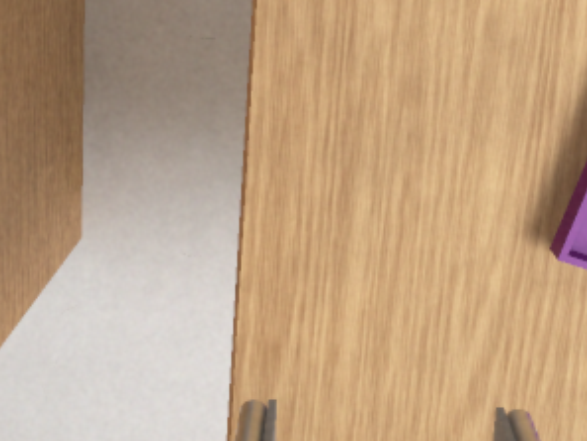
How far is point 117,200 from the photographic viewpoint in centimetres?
139.2

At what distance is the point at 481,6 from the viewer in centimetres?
37.6

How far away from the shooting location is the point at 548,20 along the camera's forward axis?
0.377m

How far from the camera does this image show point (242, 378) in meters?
0.431

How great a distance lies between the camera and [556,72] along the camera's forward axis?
1.258 ft

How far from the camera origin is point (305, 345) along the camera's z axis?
0.425m

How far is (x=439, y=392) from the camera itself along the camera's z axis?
0.431m

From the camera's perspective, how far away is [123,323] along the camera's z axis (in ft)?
4.770
